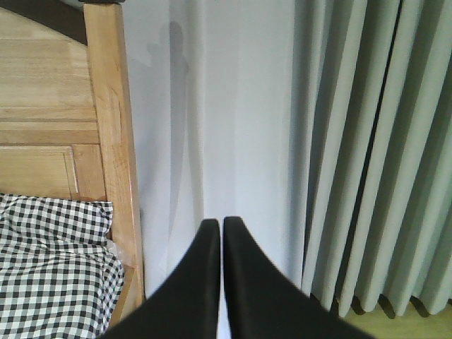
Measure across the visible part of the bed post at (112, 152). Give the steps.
Actual size ≈ 7.4 cm
Endpoints: (101, 154), (134, 151)
Apparent size = √((134 − 101)² + (154 − 151)²) = 33 px
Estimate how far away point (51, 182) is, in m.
0.828
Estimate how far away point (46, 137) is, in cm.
78.7
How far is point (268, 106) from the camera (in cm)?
91.8
